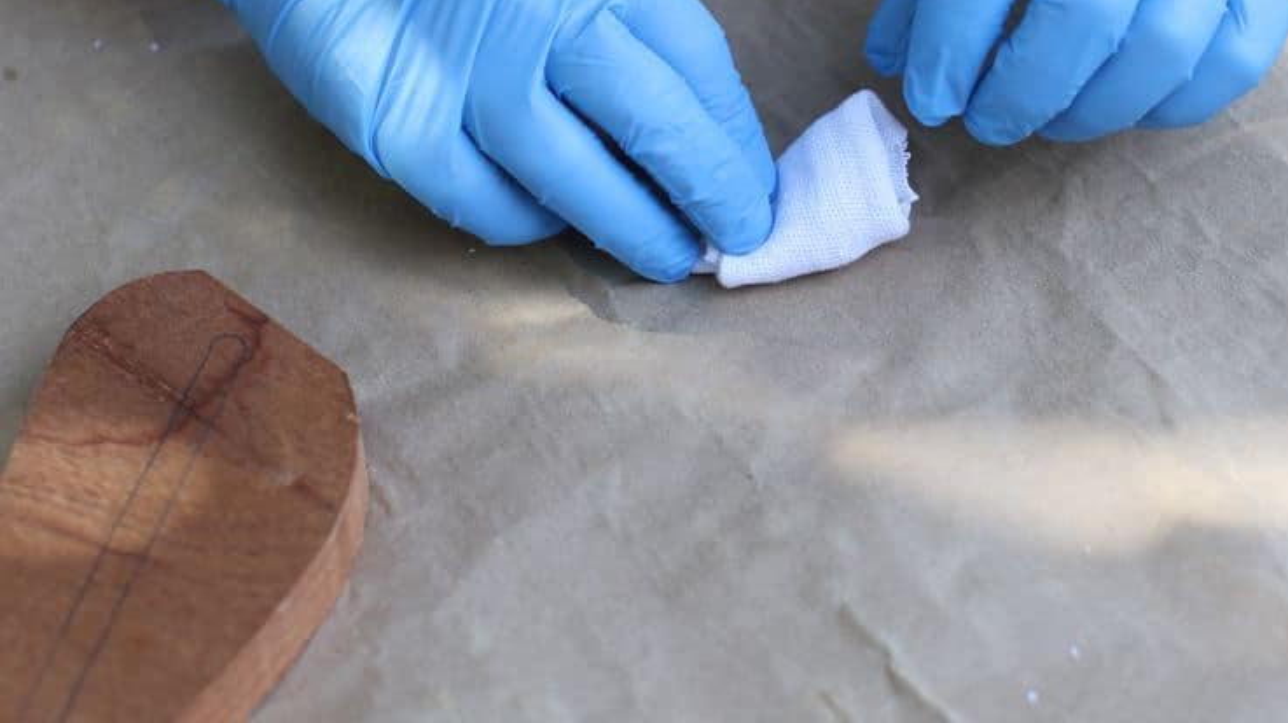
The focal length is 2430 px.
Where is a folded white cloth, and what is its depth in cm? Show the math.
Location: (830, 198)
Opposite edges: (733, 287), (900, 124)
Apparent size = √((900 − 733)² + (287 − 124)²) = 233 px
Real size ≈ 5.8 cm
Distance from the camera = focal length × real size / apparent size = 2430 × 5.8 / 233 = 60.5 cm
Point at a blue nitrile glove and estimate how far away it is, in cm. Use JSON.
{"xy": [483, 32], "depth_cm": 58.4}
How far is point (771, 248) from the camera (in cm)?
60.1
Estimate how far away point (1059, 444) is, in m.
0.57
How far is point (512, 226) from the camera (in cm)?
60.2
